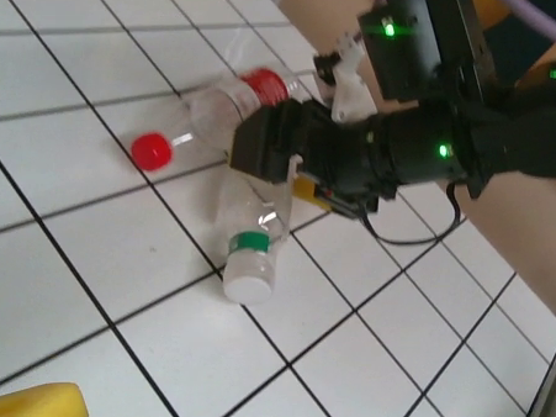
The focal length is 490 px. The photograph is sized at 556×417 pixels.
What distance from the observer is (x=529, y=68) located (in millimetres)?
626

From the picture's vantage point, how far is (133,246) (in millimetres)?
401

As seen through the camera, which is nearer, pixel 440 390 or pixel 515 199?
pixel 440 390

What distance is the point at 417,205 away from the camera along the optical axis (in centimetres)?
62.8

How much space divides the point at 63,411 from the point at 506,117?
26.3cm

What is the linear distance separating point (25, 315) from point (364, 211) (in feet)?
0.851

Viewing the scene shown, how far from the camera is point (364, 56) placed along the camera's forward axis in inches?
16.13

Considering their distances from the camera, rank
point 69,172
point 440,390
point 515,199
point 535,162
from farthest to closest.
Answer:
point 515,199 → point 440,390 → point 69,172 → point 535,162

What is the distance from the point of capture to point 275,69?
0.668 meters

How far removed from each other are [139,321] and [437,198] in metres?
0.451

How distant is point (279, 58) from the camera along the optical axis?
2.265 ft

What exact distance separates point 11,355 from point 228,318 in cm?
15.2

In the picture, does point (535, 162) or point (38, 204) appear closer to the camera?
point (535, 162)

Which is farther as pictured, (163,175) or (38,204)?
(163,175)

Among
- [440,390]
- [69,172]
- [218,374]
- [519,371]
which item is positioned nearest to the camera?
[218,374]

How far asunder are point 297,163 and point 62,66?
264mm

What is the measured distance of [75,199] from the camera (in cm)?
40.5

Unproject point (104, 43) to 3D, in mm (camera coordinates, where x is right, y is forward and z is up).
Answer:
(-182, 538, 173)

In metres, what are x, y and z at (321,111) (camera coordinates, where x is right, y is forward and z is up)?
(0.034, 0.380, 0.075)

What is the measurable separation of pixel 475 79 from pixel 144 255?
277mm

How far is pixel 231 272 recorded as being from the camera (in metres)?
0.388

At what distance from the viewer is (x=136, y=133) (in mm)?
479

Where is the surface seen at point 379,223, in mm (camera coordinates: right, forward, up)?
(119, 566, -18)
